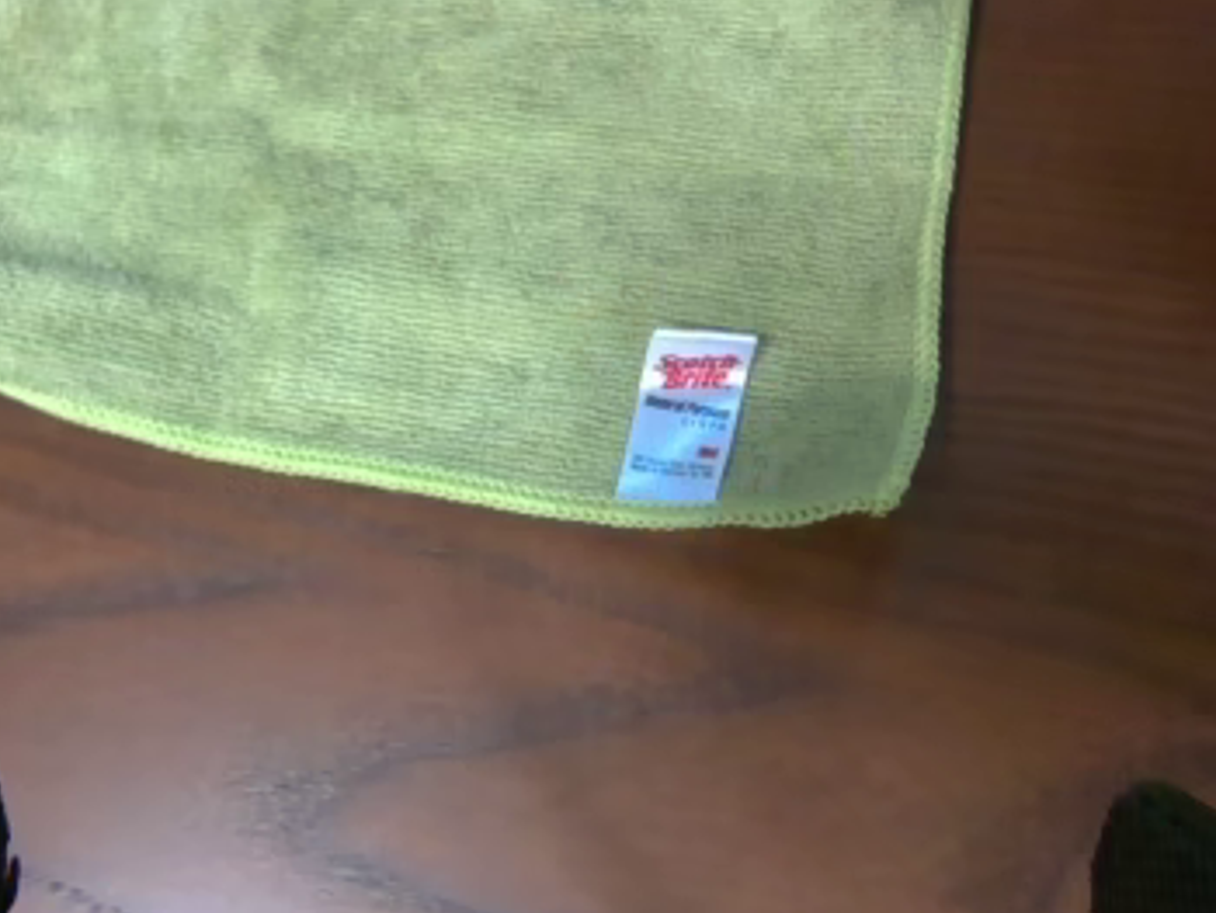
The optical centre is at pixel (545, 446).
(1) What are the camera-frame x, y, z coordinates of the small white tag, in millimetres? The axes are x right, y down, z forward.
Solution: (31, -18, 229)
